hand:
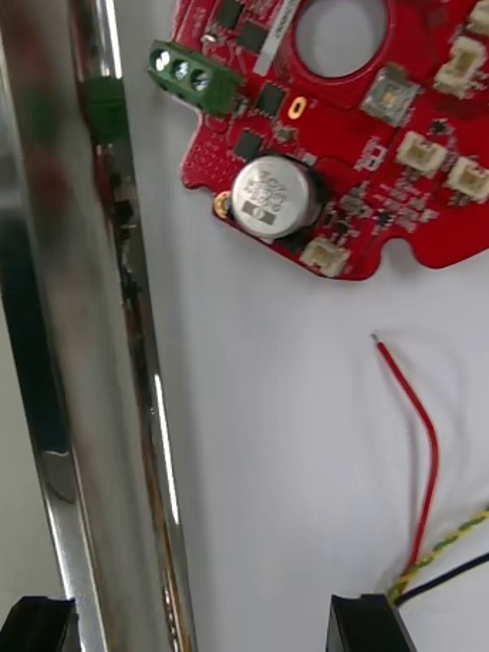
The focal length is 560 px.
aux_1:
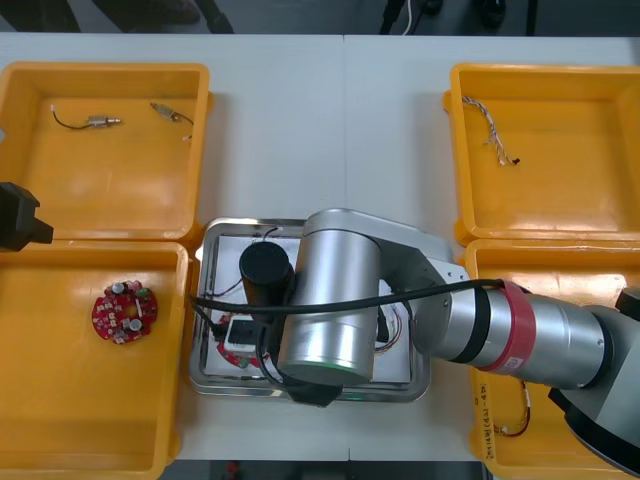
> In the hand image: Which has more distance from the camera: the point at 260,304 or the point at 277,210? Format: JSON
{"estimate": "point at 260,304"}
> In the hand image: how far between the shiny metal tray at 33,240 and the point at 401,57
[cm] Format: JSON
{"estimate_cm": 8.3}
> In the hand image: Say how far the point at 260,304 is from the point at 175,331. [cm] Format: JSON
{"estimate_cm": 2.4}
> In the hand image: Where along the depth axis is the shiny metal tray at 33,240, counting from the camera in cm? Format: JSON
{"estimate_cm": 11.7}
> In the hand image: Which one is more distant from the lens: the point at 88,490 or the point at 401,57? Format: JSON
{"estimate": "point at 88,490"}
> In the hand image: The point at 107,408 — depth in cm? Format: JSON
{"estimate_cm": 13.6}
